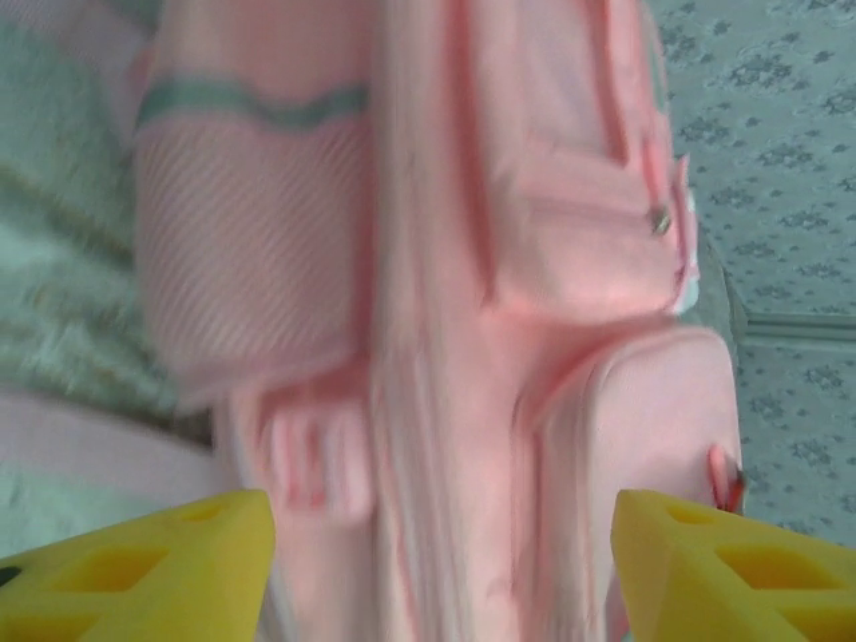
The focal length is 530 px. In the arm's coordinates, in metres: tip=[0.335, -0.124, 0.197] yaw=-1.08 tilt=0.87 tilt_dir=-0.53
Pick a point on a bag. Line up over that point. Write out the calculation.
Bag: pixel (417, 288)
Spot straight below the gripper: (228, 431)
Offset right in the image ≈ 0.035 m
Offset up in the image ≈ 0.042 m
Image right, in the arm's axes = (cos(yaw), sin(yaw)) = (cos(-1.08), sin(-1.08)) = (0.471, -0.882)
Image up, in the arm's axes = (-sin(yaw), cos(yaw)) = (0.882, 0.471)
Move = offset right × image right + offset up × image up = 0.035 × (0.471, -0.882) + 0.042 × (0.882, 0.471) = (0.054, -0.011) m
New position = tip + move = (0.335, -0.124) + (0.054, -0.011) = (0.389, -0.135) m
Length of the move = √(0.054² + (-0.011)²) = 0.055 m
Lined up before moving (within 0.02 m)? 0.055 ≥ 0.02, so no
